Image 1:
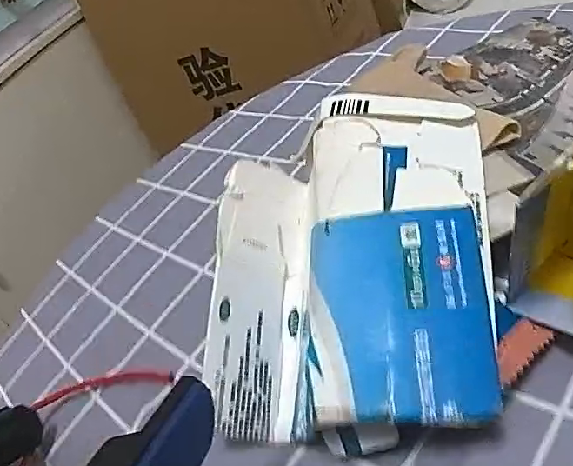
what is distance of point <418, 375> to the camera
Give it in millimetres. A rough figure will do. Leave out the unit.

125

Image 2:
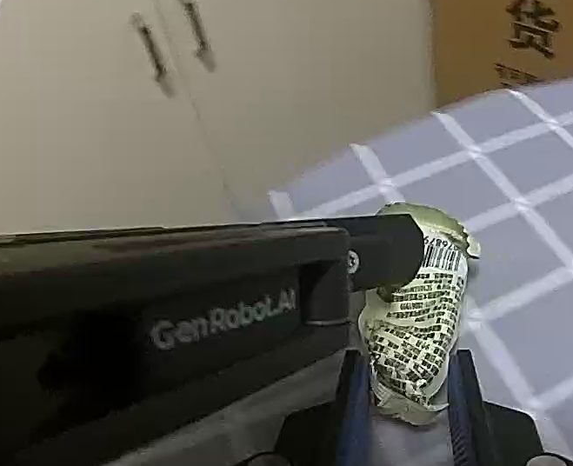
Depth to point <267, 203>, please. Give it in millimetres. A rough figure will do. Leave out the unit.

207

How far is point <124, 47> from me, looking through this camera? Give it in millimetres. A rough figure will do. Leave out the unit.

653

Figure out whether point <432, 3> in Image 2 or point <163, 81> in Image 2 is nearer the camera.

point <163, 81> in Image 2

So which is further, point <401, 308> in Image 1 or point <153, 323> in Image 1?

point <153, 323> in Image 1

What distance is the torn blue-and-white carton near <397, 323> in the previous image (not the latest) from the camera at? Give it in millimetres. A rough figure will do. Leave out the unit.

133

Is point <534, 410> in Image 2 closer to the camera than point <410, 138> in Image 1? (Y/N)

Y.

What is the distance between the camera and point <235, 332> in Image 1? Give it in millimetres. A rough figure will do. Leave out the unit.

167

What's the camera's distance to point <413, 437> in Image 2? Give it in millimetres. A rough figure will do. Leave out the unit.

130

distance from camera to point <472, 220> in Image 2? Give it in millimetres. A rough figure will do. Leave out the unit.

174

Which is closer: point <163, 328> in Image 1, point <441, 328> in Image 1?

point <441, 328> in Image 1

